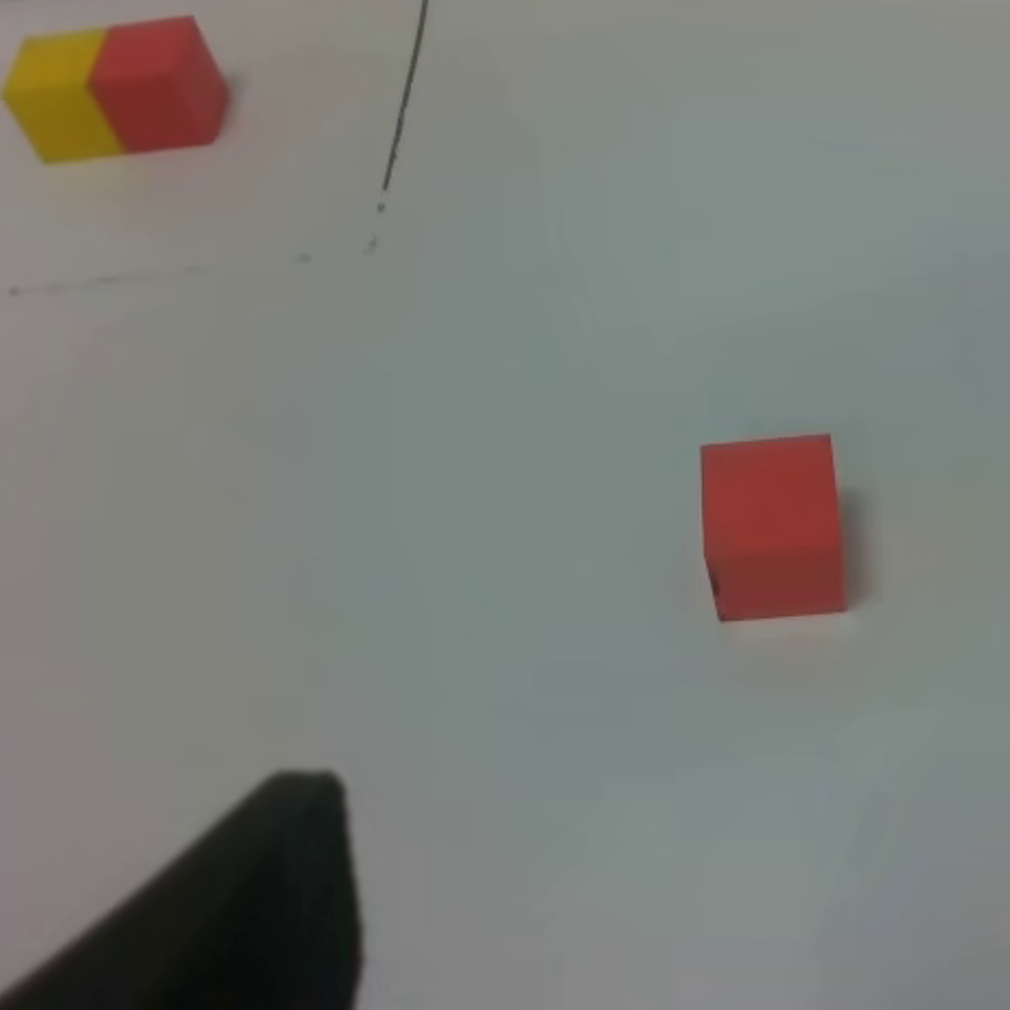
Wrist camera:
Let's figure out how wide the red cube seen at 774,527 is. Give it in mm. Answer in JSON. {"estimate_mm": 38}
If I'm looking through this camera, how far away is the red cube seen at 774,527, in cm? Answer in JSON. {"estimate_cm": 36.7}
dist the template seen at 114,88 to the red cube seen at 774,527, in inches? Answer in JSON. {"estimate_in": 13.6}
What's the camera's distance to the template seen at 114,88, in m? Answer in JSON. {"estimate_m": 0.535}
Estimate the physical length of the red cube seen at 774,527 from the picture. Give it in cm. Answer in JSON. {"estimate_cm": 5.3}
